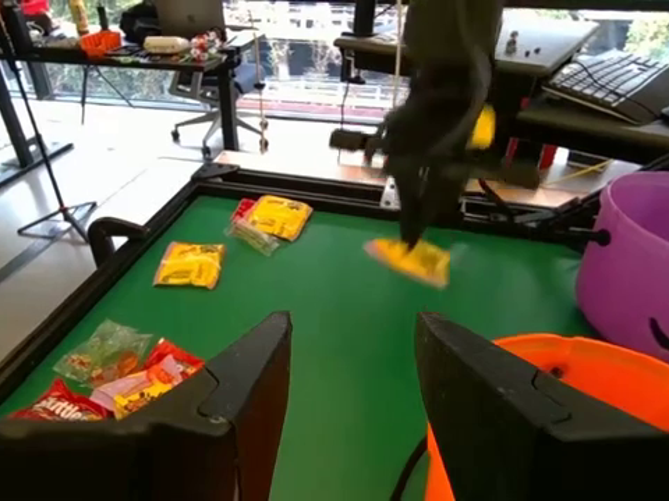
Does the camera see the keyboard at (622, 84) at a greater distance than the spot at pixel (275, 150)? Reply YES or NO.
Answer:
NO.
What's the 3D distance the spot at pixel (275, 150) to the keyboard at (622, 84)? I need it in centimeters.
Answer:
~223.0 centimeters.
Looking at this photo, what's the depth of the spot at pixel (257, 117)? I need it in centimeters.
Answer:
~325.1 centimeters.
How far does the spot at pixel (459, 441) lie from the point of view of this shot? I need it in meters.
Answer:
~0.082 meters.
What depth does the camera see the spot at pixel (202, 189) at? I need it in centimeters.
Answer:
~68.0 centimeters.
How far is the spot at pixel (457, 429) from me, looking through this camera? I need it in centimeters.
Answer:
~8.3 centimeters.
